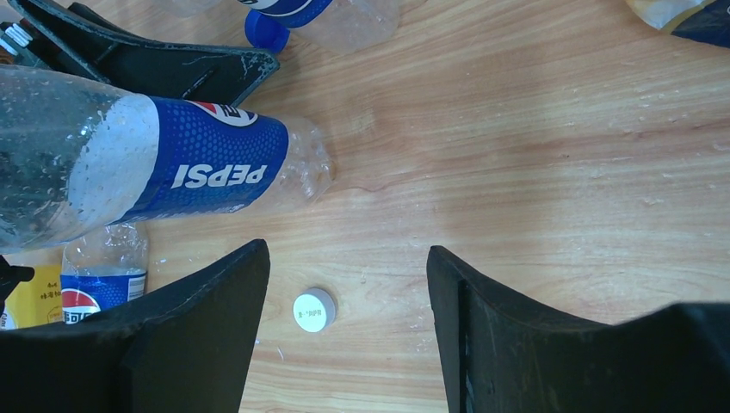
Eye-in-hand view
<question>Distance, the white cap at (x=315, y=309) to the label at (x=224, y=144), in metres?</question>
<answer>~0.147 m</answer>
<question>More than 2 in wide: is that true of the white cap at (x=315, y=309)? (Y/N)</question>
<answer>N</answer>
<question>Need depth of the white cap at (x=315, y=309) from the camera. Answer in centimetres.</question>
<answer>~26.4 cm</answer>
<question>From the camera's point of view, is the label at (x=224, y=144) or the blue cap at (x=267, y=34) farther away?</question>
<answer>the blue cap</answer>
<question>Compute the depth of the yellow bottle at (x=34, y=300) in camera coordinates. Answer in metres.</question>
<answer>~0.393 m</answer>
